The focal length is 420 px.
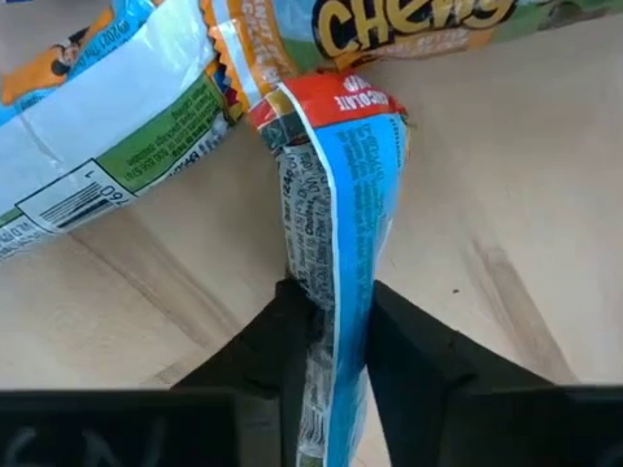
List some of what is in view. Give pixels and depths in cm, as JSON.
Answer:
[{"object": "light-blue foil-wrapped granola bar", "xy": [336, 195], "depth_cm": 7.8}]

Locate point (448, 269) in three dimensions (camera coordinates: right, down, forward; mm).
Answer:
(38, 10, 119)

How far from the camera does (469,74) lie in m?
0.097

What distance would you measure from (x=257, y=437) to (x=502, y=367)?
0.141 ft

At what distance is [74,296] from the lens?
4.62 inches

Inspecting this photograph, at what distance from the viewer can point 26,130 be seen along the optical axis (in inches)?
2.97

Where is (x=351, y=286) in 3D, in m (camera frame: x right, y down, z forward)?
(0.008, 0.011, 0.086)

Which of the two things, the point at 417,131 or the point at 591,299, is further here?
the point at 591,299

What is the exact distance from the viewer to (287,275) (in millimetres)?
104

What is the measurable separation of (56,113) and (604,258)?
0.140m

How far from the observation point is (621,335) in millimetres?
133

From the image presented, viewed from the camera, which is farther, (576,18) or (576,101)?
(576,101)

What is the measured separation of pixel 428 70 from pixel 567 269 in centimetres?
7.1

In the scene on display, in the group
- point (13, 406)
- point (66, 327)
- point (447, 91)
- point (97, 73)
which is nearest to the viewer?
point (13, 406)

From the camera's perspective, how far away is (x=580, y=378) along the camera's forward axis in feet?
0.461

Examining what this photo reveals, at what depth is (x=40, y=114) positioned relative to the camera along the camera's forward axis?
75mm

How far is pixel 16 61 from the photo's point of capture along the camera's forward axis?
0.090 metres

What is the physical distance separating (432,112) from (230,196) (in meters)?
0.053
